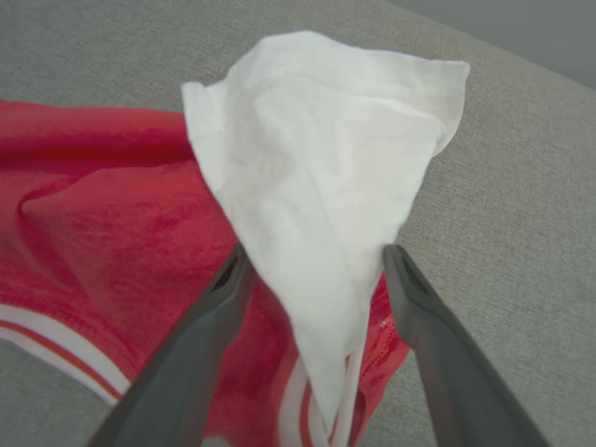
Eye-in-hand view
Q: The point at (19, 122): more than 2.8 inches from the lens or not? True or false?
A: true
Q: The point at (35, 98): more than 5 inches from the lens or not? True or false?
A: true
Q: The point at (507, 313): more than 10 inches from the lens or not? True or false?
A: false
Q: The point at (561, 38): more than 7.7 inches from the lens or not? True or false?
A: true
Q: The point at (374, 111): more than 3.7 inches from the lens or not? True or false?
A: true
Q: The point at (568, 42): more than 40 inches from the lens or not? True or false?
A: false
